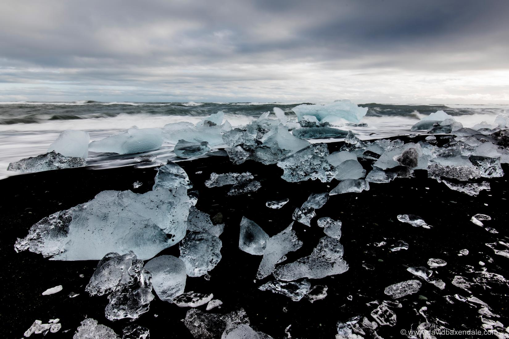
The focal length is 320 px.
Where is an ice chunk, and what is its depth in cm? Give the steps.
Position in the image: (112, 226)
Opposite edges: (14, 246), (188, 212)
Size in the image = sqrt((188 - 14)^2 + (246 - 212)^2) = 177 px
Real size ≈ 120.0 cm
Distance = focal length * real size / size in the image = 320 * 120.0 / 177 = 216.9 cm
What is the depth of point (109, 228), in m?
2.141
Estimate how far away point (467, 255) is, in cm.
210.1
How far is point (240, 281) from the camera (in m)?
1.930
